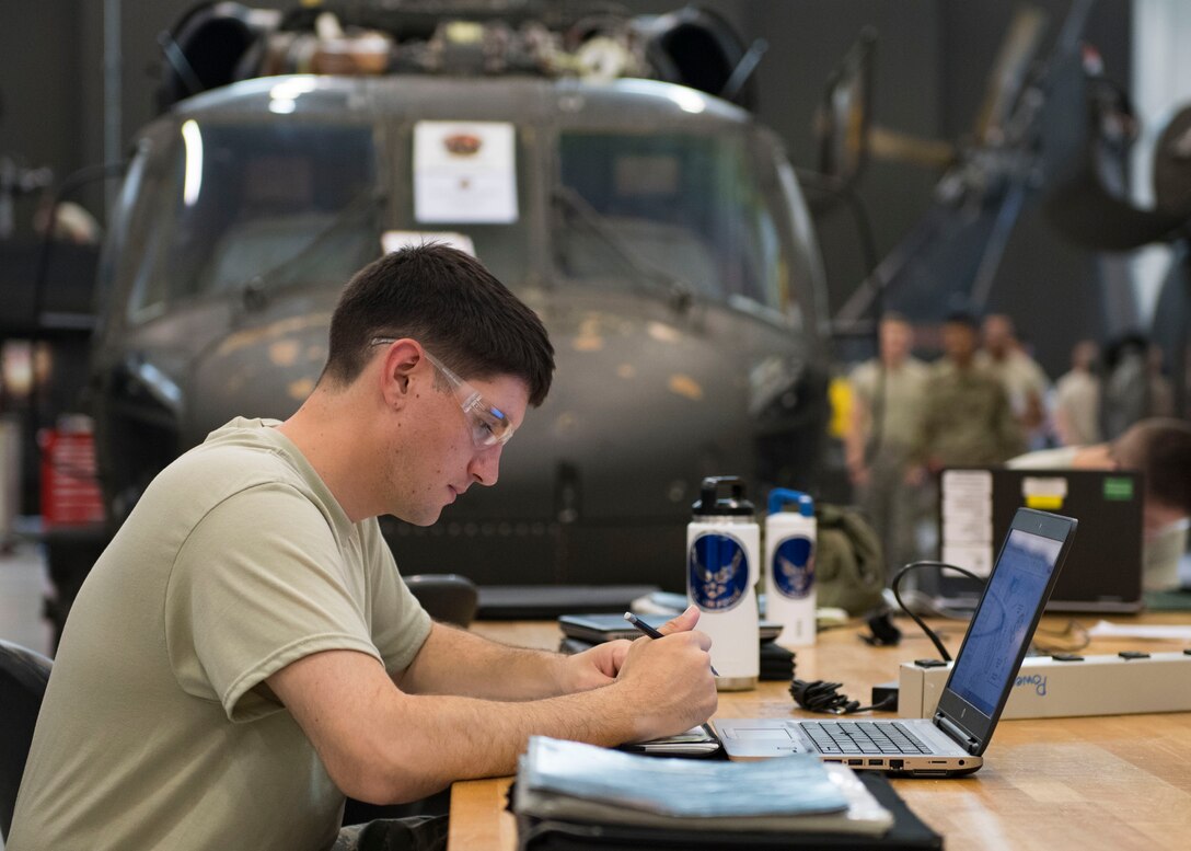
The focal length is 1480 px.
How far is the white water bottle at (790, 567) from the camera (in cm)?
276.8
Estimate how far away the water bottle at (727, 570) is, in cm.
236.1
